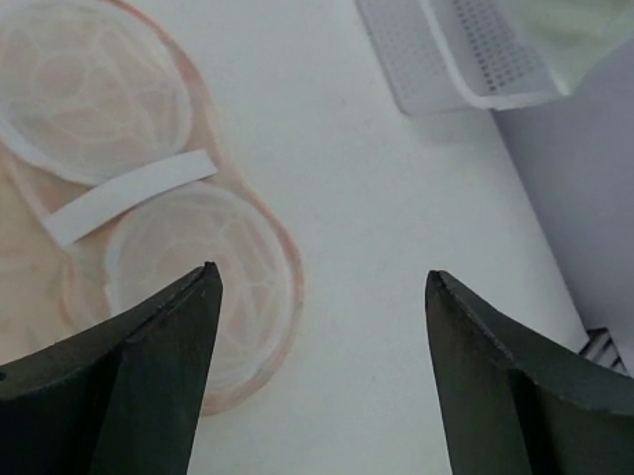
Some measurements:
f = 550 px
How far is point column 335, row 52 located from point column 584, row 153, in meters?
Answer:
roughly 0.390 m
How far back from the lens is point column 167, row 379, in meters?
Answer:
roughly 0.111 m
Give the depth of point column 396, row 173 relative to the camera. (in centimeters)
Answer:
roughly 59.3 cm
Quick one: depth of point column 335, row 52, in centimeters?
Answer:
roughly 58.6 cm
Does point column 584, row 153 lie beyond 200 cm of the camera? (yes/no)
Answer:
no
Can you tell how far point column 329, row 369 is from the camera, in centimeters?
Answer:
roughly 46.8 cm
